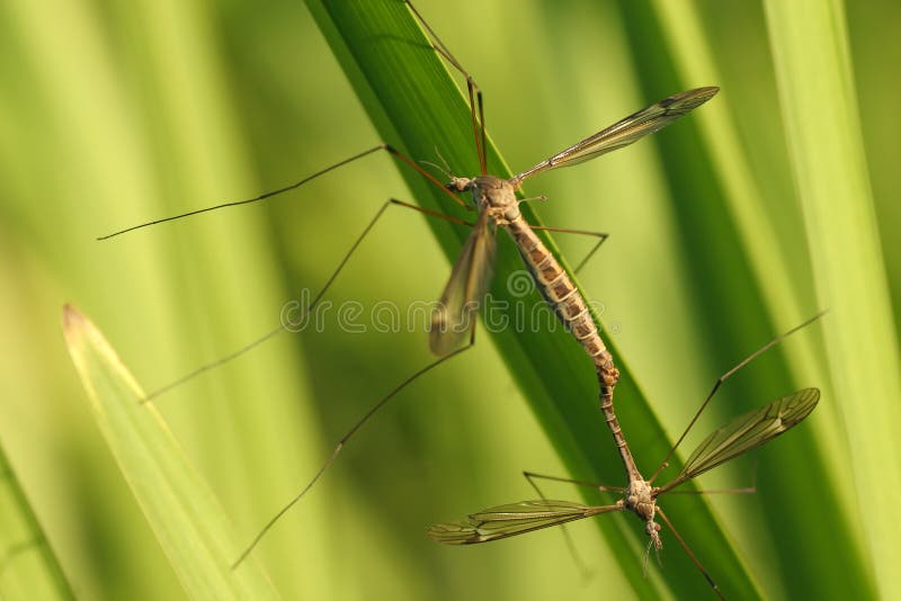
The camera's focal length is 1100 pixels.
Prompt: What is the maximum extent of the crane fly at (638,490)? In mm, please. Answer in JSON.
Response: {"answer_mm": 35}

